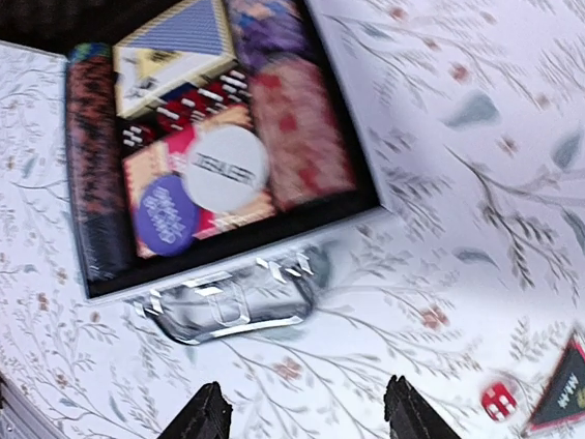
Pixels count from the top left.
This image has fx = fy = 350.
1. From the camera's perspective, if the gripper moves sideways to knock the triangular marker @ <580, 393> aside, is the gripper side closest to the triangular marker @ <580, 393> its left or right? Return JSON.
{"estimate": "right"}
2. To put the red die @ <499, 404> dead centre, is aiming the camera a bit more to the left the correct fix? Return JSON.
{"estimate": "no"}
